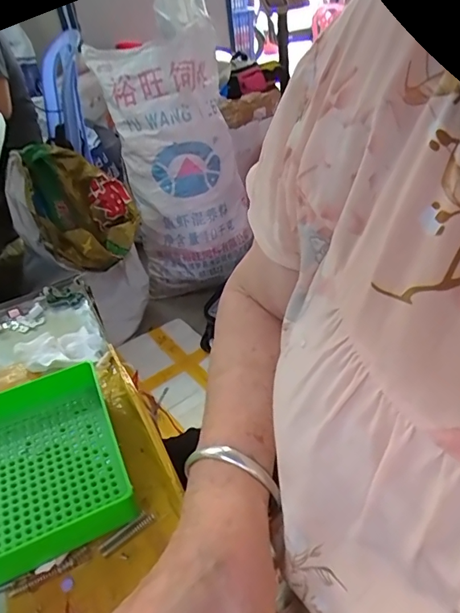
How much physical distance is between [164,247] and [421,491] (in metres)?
1.376

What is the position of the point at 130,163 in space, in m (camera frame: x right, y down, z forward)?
(-0.311, -0.448, 1.418)

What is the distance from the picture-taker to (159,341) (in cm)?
148.7

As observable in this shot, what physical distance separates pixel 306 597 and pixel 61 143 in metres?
1.614

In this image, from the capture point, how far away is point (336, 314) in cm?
22.0

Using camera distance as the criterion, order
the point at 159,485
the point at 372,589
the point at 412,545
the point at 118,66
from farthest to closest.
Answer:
the point at 118,66, the point at 159,485, the point at 372,589, the point at 412,545

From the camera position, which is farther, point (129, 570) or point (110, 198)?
point (110, 198)

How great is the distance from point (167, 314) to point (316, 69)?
1370 millimetres

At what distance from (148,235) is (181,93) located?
486 millimetres

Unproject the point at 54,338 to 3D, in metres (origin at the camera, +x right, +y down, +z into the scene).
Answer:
(-0.182, 0.033, 0.469)

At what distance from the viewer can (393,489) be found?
0.623 feet

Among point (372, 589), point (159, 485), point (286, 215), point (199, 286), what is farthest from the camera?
point (199, 286)

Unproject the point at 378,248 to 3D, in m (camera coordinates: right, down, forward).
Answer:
(0.067, -0.026, 0.204)

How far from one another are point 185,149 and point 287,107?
3.769 ft

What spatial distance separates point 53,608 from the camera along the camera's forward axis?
11.28 inches

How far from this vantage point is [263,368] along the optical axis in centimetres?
32.6

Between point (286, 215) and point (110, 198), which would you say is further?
point (110, 198)

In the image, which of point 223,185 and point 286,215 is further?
point 223,185

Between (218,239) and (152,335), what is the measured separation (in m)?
0.391

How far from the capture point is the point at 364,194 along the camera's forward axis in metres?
0.215

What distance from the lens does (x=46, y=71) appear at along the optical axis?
63.43 inches

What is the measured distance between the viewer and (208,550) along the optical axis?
0.220 metres

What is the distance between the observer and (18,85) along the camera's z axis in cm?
149.8
